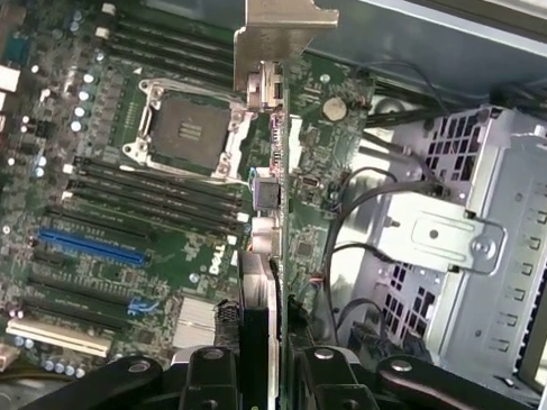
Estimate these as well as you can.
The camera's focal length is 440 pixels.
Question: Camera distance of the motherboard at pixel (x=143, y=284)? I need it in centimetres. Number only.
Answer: 37.7

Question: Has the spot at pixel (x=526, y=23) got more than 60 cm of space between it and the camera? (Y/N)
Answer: N

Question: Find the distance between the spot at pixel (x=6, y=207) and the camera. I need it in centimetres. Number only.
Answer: 36.0

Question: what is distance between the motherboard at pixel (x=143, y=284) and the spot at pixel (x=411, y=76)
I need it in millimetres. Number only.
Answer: 286

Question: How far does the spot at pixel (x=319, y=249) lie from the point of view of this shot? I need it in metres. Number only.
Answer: 0.392

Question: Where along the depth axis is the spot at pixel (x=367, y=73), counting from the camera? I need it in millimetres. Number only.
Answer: 380

